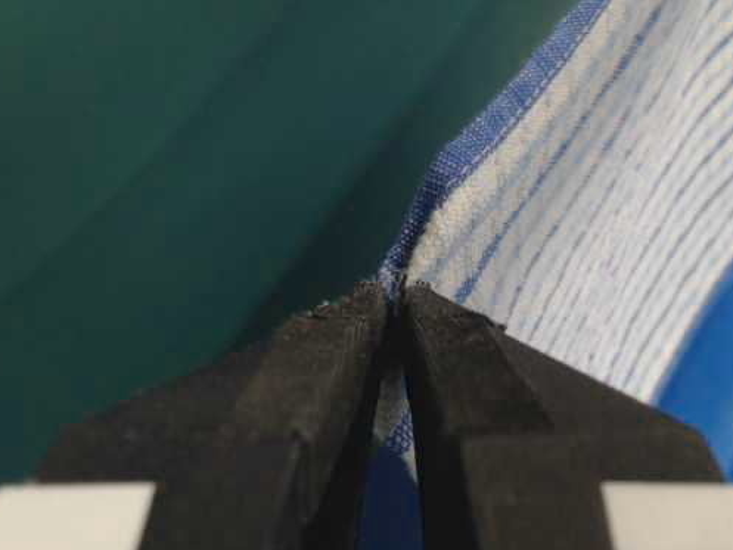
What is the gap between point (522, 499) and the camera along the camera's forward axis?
84 millimetres

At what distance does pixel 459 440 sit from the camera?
3.66 inches

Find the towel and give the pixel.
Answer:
(623, 179)

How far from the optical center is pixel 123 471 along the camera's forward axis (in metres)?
0.09

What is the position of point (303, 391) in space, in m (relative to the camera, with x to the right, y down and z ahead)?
(-0.007, 0.013, 0.107)

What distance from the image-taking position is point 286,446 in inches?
3.61

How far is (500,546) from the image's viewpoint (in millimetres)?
78

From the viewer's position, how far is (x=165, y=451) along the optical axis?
0.09m

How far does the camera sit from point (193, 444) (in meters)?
0.09

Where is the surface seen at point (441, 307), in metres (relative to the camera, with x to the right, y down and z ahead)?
(0.012, 0.005, 0.146)

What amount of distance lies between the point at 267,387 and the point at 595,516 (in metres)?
0.04

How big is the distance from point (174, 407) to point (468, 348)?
4.0 cm

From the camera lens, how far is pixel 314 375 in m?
0.11

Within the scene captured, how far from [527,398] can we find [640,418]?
1.3 centimetres
